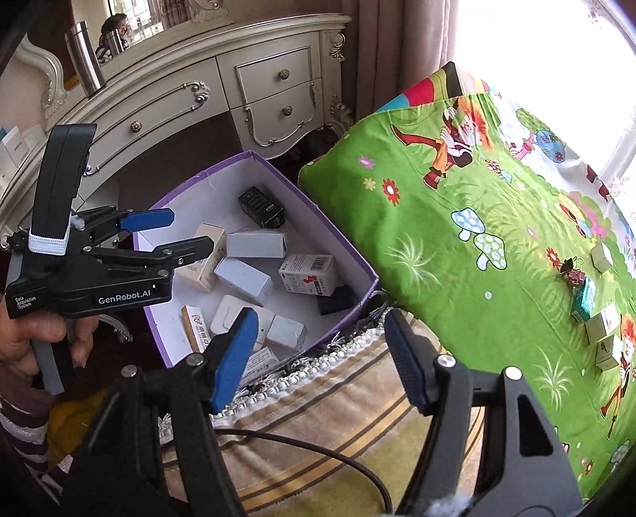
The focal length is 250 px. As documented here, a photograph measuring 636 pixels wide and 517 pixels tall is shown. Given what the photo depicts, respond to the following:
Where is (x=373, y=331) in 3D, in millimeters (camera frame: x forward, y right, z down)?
(210, 47, 77)

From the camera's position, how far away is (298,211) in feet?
1.160

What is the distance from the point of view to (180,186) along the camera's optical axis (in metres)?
0.338

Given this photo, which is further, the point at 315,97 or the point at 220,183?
the point at 315,97

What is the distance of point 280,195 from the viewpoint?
0.382m

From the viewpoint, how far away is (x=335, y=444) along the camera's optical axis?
0.108 meters

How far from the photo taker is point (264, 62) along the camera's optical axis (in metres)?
0.438

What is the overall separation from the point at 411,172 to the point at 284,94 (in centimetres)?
42.8

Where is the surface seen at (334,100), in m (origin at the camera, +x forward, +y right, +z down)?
(0.653, 0.039, -0.449)

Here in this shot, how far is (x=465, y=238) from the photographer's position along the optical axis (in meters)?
0.269

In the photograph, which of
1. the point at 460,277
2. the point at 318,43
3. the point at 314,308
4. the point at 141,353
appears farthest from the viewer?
the point at 141,353

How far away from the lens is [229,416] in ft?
0.435

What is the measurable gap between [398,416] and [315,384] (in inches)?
2.43

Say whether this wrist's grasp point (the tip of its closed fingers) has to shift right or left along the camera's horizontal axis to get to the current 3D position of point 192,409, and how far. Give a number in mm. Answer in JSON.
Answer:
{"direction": "left", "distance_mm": 38}

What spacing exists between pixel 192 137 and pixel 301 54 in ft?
1.144

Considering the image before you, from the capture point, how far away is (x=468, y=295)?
0.232 meters

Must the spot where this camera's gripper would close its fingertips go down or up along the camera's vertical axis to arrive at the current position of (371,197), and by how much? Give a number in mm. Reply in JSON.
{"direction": "up", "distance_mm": 95}

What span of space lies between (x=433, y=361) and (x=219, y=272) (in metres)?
0.325

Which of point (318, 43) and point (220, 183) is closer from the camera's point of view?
point (220, 183)

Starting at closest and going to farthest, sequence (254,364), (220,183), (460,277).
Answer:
(460,277)
(254,364)
(220,183)

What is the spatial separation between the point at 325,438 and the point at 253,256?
0.879ft

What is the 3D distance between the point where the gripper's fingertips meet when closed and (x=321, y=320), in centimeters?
21.6

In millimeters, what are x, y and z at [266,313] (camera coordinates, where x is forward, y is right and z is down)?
(324, -76, 92)

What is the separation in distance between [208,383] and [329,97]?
76.0cm

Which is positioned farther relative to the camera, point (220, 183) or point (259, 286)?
point (220, 183)

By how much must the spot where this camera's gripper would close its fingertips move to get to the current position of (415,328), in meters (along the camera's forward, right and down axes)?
(0.081, 0.087, 0.041)

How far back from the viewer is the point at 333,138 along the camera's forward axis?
0.863 m
